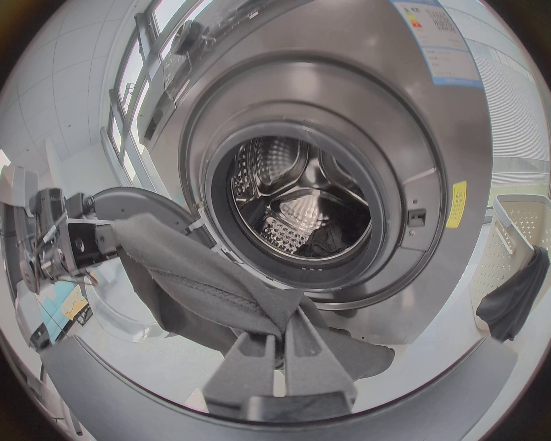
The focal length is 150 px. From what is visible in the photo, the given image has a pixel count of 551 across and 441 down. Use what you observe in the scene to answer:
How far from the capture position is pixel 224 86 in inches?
5.61

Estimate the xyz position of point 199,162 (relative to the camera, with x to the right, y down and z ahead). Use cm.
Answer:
(-13.8, -10.4, 24.2)

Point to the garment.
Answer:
(196, 275)

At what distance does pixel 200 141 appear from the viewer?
0.701 ft

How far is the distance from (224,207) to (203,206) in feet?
0.151

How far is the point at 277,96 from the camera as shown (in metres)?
0.131

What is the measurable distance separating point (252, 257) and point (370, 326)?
325 millimetres

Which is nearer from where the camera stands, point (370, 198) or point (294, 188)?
point (370, 198)

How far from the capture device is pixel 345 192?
1.423ft

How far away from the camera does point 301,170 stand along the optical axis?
45.0 cm

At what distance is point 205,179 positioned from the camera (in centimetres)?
25.1

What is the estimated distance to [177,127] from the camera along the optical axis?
0.202 metres

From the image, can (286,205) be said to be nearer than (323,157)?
No

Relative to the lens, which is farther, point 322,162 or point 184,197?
point 322,162

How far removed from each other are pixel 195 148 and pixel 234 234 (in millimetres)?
204

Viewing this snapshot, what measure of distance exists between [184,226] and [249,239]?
0.529 ft

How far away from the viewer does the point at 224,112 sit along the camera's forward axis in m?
0.168

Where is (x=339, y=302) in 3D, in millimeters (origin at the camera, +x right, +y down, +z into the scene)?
(136, 175, 277)
